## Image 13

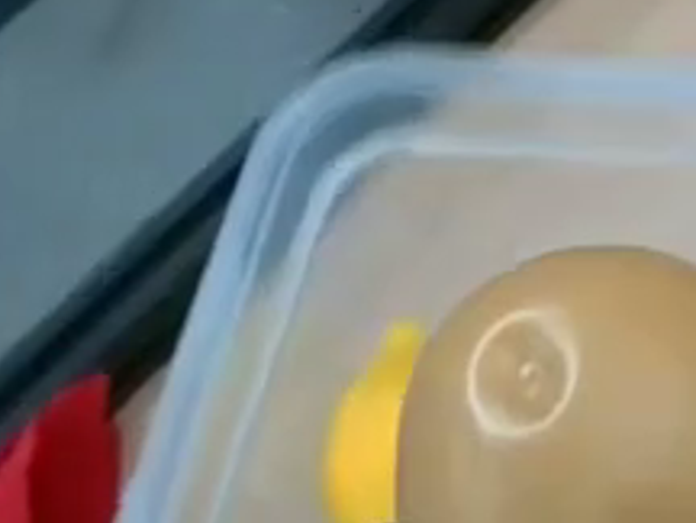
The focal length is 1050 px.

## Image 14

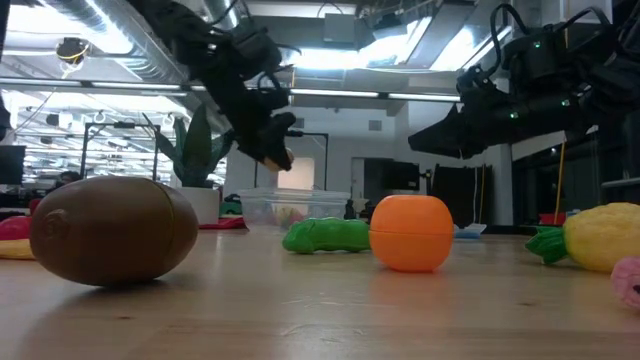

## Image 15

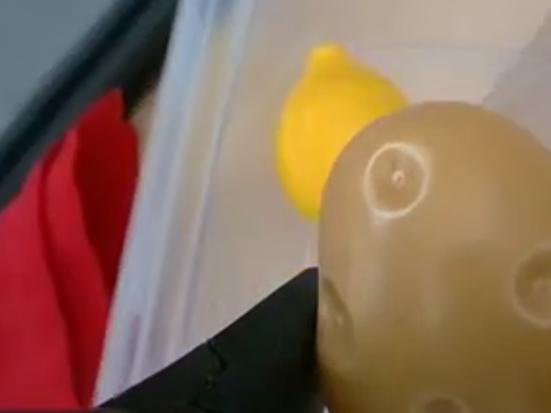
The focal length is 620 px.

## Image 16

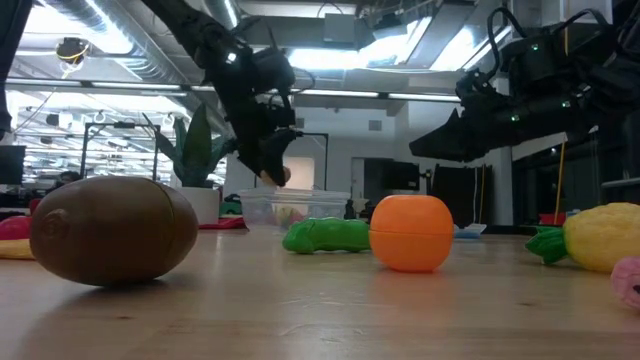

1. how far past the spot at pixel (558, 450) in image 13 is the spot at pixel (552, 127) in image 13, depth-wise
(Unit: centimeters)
12.8
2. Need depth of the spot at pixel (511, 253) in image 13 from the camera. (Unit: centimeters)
25.5
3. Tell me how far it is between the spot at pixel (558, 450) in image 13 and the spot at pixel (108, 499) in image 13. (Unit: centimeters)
17.4
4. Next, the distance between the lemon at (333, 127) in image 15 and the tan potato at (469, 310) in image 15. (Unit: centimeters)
9.6
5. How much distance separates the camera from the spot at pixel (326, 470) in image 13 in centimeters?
19.7
